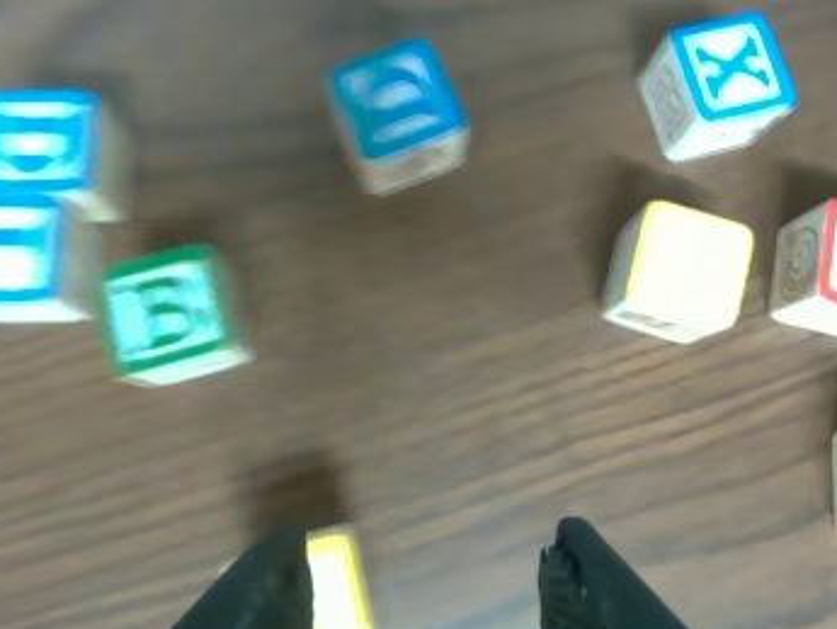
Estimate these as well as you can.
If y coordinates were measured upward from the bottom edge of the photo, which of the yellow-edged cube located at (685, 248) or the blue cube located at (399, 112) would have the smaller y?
the yellow-edged cube
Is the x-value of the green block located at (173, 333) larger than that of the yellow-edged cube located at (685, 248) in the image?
no
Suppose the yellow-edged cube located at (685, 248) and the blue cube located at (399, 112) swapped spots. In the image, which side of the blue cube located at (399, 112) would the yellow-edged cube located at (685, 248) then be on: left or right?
left
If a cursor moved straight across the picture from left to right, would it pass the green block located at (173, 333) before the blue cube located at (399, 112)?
yes
